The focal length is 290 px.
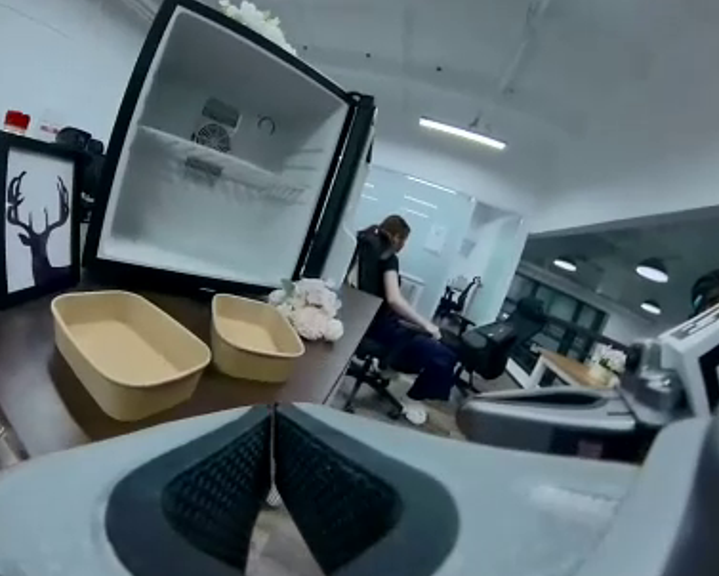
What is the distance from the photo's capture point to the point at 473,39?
2.899m

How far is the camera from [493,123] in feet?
14.251

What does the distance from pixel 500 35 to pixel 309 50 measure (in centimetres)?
277.1

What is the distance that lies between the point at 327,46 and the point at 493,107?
9.049ft

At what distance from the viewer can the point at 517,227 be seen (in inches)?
196.06

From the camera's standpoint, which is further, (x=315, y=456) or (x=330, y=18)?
(x=330, y=18)

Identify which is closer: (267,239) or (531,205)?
(267,239)

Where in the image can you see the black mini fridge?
(216, 164)

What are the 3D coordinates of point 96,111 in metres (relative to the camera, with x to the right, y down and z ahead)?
(-2.711, -1.928, 1.898)

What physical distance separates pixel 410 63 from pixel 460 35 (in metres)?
0.953

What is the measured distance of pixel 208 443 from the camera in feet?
0.227

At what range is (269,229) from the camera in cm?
66.0

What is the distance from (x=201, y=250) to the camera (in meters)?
0.599

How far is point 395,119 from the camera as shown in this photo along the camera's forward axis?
4.805 meters

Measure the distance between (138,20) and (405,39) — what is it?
134.47 inches

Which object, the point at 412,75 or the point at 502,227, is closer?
the point at 412,75

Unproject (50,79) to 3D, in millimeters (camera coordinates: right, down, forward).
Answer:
(-2805, -2036, 1285)

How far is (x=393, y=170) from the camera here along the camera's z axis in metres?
4.891
